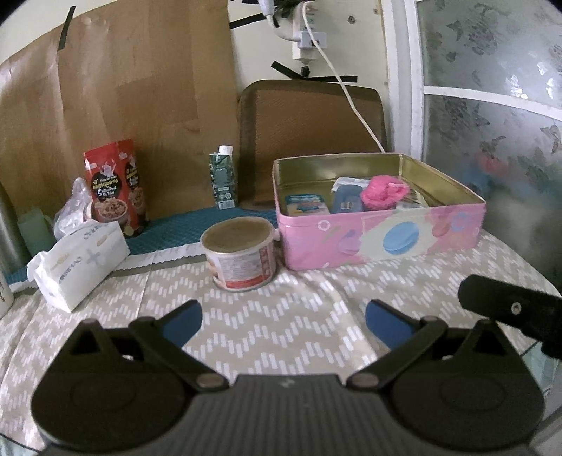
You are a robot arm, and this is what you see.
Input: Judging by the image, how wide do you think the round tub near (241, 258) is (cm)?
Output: 7.2 cm
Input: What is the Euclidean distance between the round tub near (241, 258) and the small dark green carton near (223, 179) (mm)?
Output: 280 mm
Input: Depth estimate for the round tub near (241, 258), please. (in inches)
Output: 10.1 in
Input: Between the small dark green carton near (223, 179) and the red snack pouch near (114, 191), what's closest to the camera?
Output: the red snack pouch
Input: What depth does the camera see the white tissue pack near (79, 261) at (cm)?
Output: 25.7 cm
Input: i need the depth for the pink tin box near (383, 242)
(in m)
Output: 0.289 m
